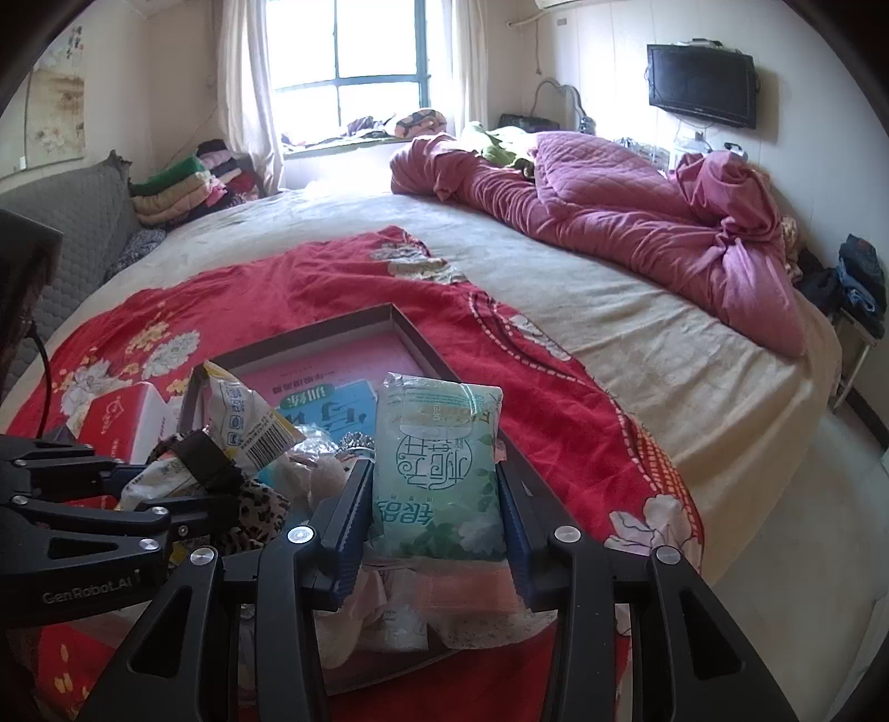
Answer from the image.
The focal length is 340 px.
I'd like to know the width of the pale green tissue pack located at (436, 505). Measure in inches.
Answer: 1.5 inches
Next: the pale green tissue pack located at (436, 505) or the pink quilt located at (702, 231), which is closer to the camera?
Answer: the pale green tissue pack
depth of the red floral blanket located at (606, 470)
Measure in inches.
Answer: 8.5 inches
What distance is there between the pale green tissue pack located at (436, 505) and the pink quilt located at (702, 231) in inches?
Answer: 27.8 inches
